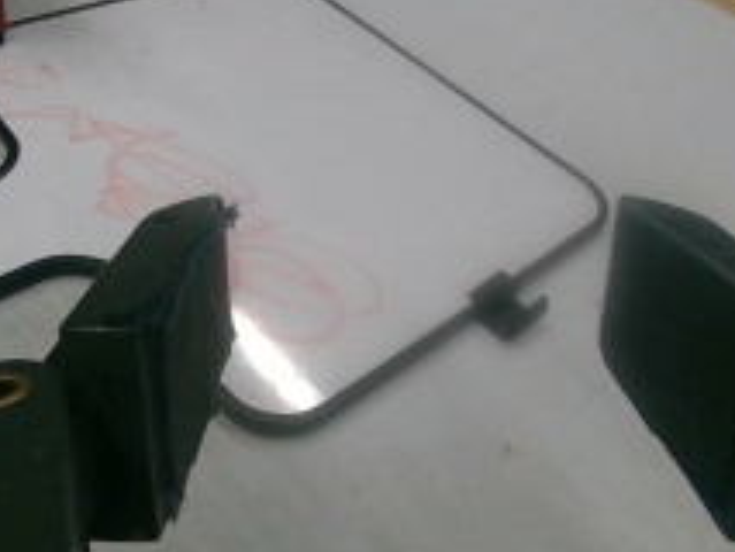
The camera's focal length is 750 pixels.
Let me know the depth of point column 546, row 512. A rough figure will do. 19 cm
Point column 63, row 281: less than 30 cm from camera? Yes
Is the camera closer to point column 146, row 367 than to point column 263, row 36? Yes
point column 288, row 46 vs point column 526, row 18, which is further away Point column 526, row 18
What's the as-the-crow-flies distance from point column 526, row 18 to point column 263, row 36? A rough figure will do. 14 cm
